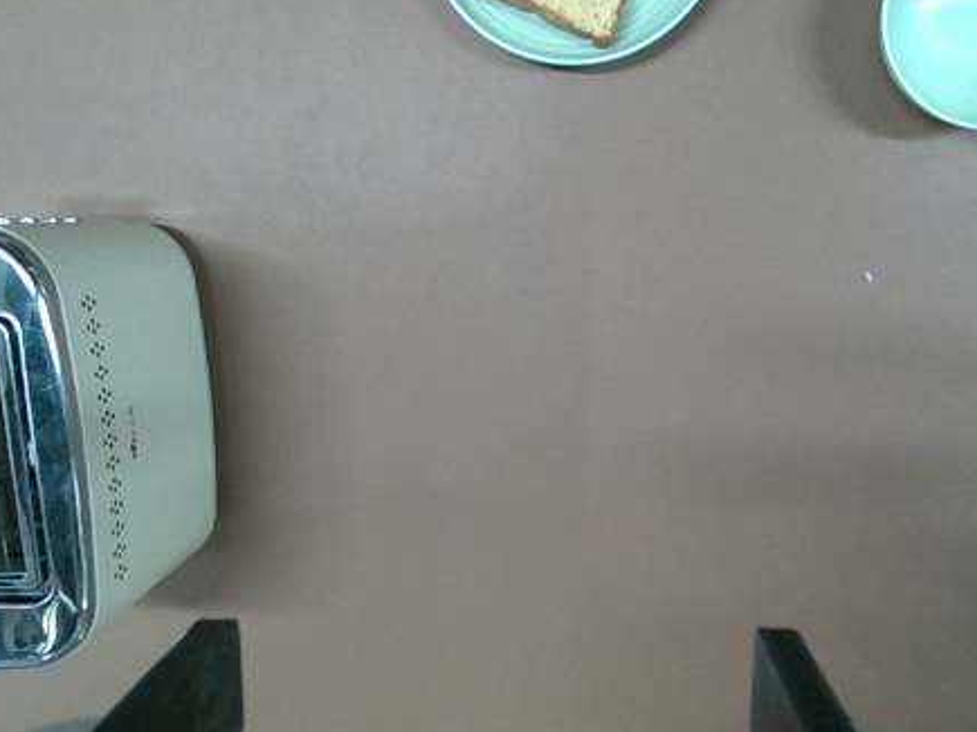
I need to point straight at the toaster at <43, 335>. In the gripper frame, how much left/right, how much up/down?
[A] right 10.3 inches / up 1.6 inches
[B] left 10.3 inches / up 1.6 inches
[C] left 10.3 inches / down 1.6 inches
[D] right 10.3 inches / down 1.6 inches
[B]
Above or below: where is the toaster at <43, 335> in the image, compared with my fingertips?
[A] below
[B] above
[B]
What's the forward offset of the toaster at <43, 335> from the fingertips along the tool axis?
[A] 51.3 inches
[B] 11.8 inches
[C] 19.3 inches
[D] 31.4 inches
[B]
